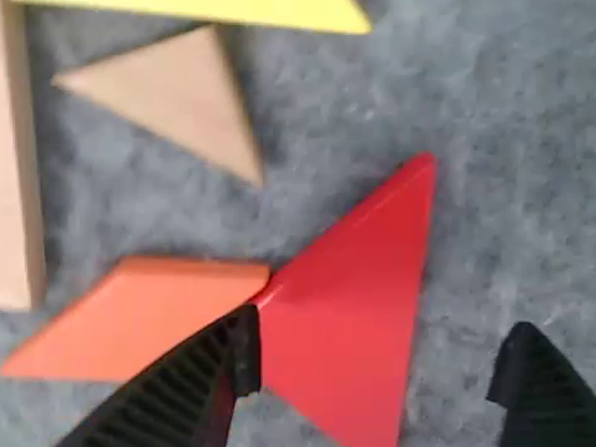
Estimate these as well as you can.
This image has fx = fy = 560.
> What distance is the orange parallelogram at pixel (x=137, y=312) from the camera at?
Close to 13.8 cm.
> Could you estimate how far the spot at pixel (x=468, y=228) is from the camera?
Its depth is about 13.4 cm.
> Of the spot at pixel (x=212, y=366) and the red triangle at pixel (x=354, y=324), which is a longer way from the camera?
The red triangle at pixel (x=354, y=324) sits farther back.
> At what distance from the camera does the spot at pixel (x=386, y=21) appear?
Estimated at 11.6 cm.
> The spot at pixel (x=591, y=55) and the spot at pixel (x=107, y=247): which of them is farther from the lens?
The more distant is the spot at pixel (x=107, y=247).
